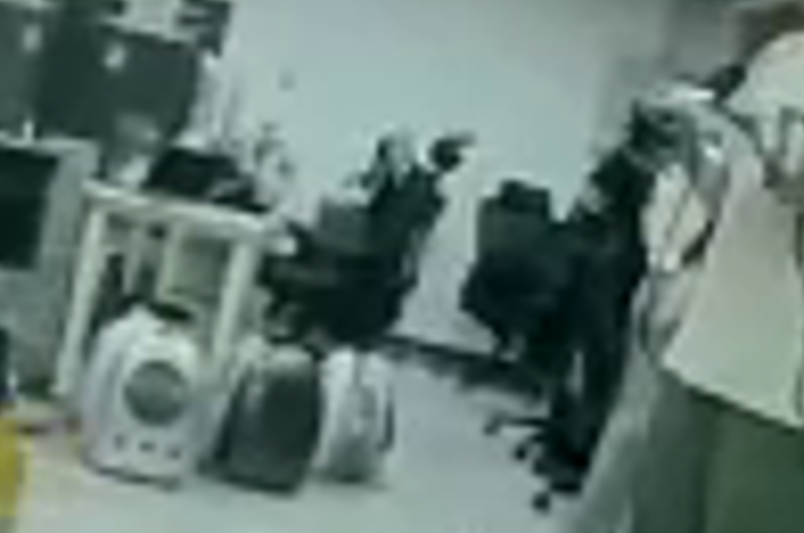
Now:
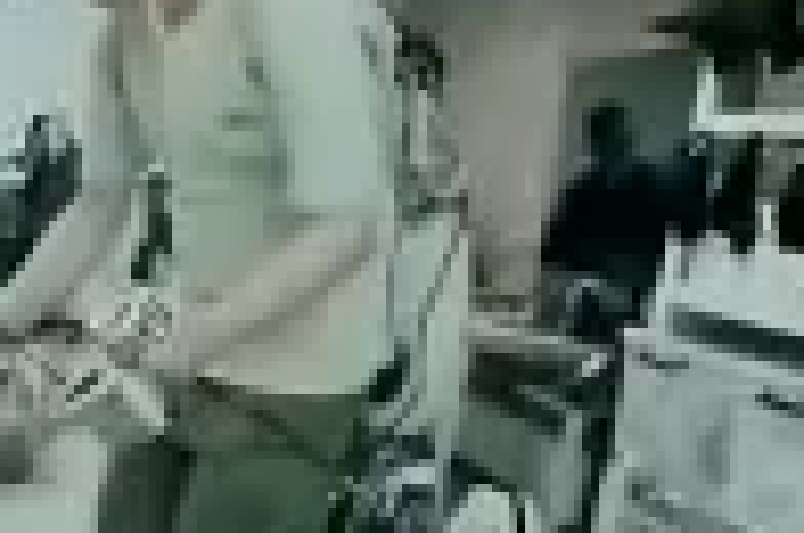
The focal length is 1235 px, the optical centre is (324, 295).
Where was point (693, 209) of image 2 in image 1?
out of view
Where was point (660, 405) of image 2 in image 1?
out of view
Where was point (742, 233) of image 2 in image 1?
out of view
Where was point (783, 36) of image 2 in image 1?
out of view
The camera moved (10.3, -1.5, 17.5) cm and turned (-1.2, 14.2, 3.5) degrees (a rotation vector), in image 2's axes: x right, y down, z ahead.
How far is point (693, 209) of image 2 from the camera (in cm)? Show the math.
Match in image 1: out of view, so can't triangulate
Depth by eye ≈ 304.4 cm
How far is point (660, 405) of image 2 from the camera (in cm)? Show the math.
Match in image 1: out of view, so can't triangulate
Depth by eye ≈ 288.4 cm
